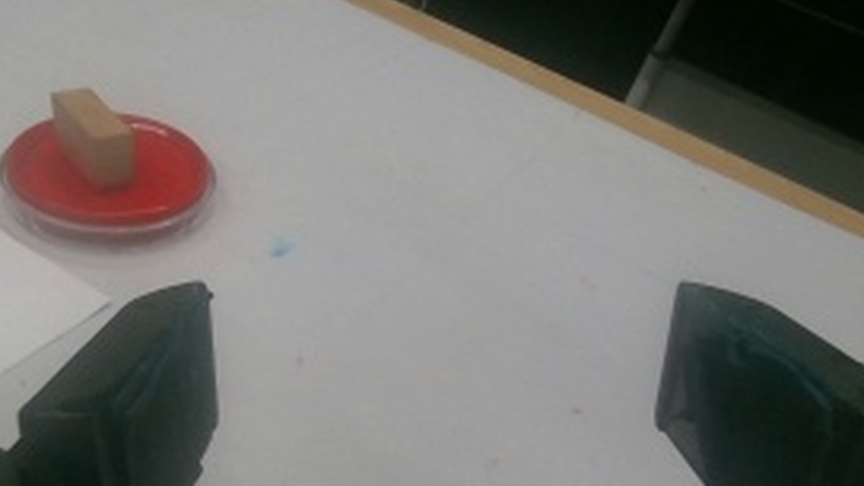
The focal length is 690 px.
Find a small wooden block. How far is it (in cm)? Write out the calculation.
Location: (90, 128)
Edge pixels: (55, 93), (128, 177)
Apparent span = sqrt((128 - 55)^2 + (177 - 93)^2) = 111 px
Actual span ≈ 4.1 cm
Distance from the camera = focal length * actual span / apparent span = 690 * 4.1 / 111 = 25.5 cm
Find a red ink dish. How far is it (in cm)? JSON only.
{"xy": [58, 204], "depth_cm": 24.9}
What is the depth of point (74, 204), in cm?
25.0
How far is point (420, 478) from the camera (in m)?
0.216
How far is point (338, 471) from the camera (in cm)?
21.1
